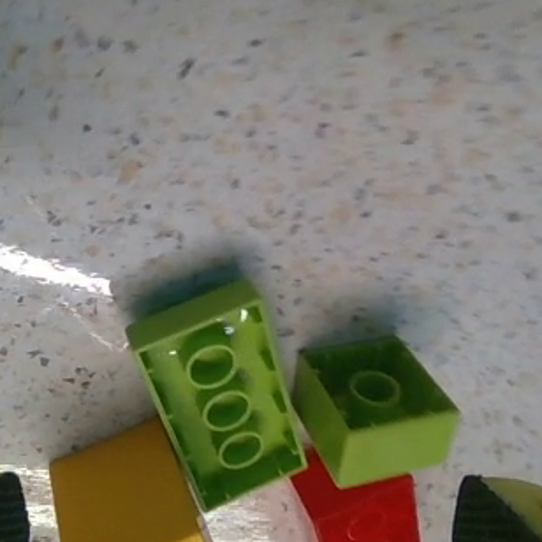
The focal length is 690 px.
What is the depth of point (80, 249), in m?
0.150
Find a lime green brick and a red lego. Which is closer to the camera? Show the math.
Lime green brick: pixel (377, 416), depth ≈ 17.0 cm
Red lego: pixel (365, 527), depth ≈ 20.2 cm
Comparison: 17.0 < 20.2
Closer: lime green brick
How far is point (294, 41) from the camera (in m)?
0.141
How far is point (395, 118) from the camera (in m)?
0.159
